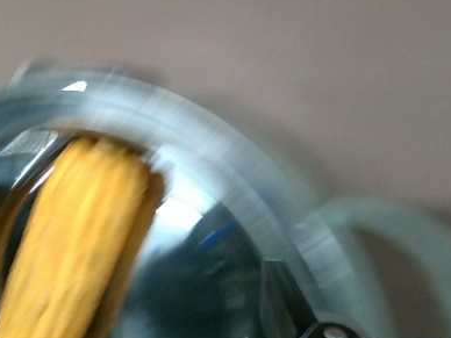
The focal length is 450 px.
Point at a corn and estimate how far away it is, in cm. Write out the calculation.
Location: (92, 215)
Edges: (18, 252), (125, 291)
Apparent size = √((125 - 18)² + (291 - 252)²) = 114 px
Physical size ≈ 5.0 cm
Distance = focal length · physical size / apparent size = 450 · 5.0 / 114 = 19.7 cm
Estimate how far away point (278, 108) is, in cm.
28.7
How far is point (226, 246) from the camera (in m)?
0.247
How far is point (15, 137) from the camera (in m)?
0.203
